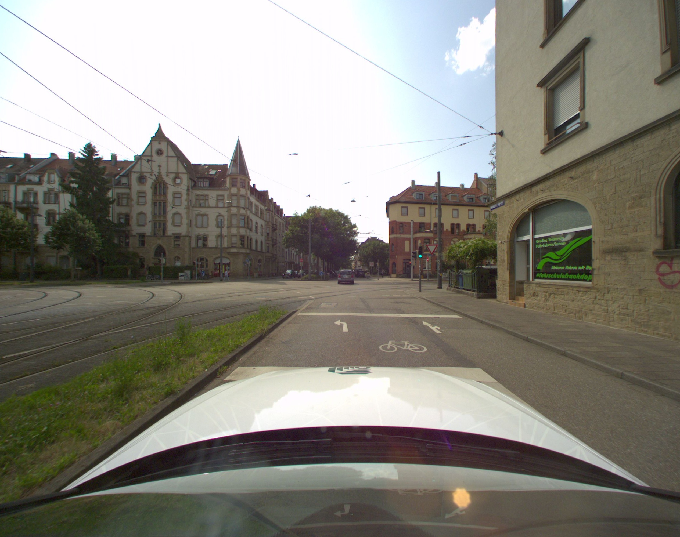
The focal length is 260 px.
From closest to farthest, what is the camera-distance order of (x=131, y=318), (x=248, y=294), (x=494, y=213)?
1. (x=131, y=318)
2. (x=494, y=213)
3. (x=248, y=294)

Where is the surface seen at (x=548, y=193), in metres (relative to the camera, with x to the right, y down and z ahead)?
(6.92, -2.46, 8.50)

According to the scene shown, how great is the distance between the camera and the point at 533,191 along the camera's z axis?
9186 millimetres

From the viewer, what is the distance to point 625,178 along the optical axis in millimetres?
6077

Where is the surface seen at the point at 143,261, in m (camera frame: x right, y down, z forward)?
(-33.31, -1.11, 44.94)

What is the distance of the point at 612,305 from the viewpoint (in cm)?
638

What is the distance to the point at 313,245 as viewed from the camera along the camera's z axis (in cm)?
4243

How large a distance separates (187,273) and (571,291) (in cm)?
4420

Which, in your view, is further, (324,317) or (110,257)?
(110,257)

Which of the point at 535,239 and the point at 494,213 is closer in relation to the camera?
the point at 535,239

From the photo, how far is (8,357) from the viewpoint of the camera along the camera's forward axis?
181 inches

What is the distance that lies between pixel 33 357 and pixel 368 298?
1148 centimetres

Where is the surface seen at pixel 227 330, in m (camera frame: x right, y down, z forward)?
(-2.41, 1.32, 5.65)

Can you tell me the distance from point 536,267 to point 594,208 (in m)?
3.03

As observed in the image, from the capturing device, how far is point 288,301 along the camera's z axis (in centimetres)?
1234

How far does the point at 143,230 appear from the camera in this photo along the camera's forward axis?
4454 centimetres

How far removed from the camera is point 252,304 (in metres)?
11.5

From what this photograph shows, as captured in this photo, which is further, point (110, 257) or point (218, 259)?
point (110, 257)

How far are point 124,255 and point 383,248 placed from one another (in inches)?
2130

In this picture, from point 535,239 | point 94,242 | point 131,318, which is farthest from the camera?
point 94,242

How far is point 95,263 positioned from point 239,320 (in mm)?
50445

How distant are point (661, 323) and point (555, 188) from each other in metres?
4.65

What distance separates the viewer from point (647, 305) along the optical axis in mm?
5610
